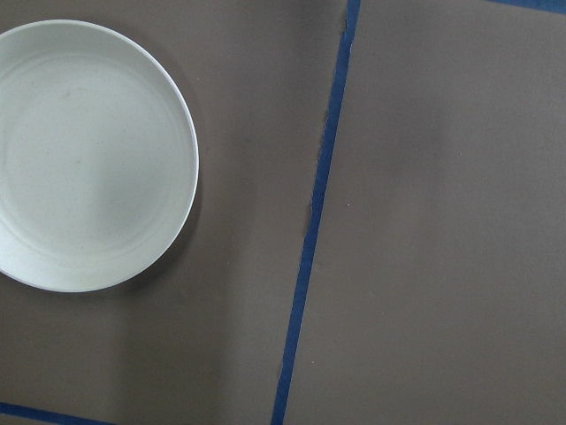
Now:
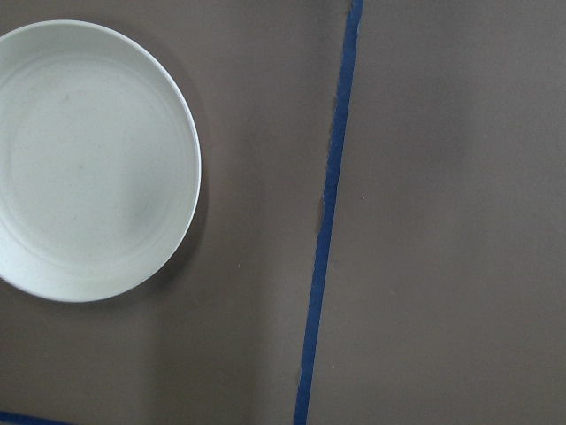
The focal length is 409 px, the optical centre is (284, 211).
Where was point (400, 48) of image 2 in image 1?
[388, 69]
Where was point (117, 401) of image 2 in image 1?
[101, 391]
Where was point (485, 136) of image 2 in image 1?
[460, 154]
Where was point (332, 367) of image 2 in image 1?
[312, 362]
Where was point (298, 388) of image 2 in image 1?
[278, 381]
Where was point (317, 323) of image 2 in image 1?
[300, 320]
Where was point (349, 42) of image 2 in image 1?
[342, 60]
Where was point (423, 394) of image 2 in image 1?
[394, 389]
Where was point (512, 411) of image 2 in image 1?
[473, 406]
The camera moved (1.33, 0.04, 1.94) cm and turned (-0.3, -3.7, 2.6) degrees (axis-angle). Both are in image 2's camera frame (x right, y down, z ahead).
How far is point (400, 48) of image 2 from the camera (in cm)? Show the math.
In image 1: (388, 69)
Lens distortion: small
Corrected for the turn = (388, 69) rotated by (0.3, 3.7, -2.6) degrees = (410, 59)
Disparity in y = 59 - 48 = 11 px
Pixels from centre = 59 - 211 = -152 px
Depth = (focal length × move down - pixels from centre × move ahead) / disparity = (409 × 0.04 - (-152) × 1.94) / 11 = (16.36 - (-294.88)) / 11 = 311.24 / 11 = 28.3 cm
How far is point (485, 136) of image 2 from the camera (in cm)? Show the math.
In image 1: (460, 154)
Lens distortion: small
Corrected for the turn = (460, 154) rotated by (0.3, 3.7, -2.6) degrees = (489, 141)
Disparity in y = 141 - 136 = 5 px, too small to triangulate
Estimated depth ≈ 29.3 cm
